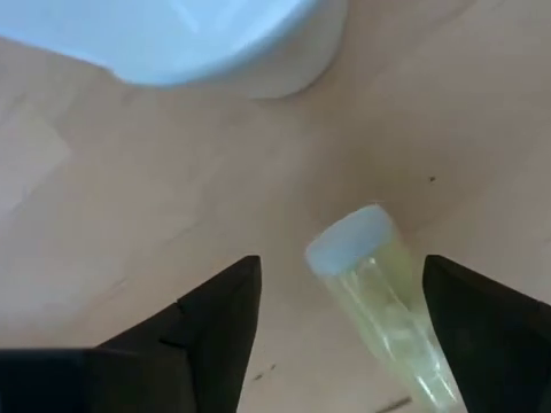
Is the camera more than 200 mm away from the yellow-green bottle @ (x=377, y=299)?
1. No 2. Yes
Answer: 1
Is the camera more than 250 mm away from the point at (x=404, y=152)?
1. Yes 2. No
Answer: 2
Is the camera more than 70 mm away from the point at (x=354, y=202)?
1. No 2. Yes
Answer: 2
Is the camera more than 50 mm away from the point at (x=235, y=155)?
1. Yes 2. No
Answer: 1
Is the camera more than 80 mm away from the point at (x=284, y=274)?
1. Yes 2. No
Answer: 1
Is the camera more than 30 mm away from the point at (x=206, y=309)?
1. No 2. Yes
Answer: 2
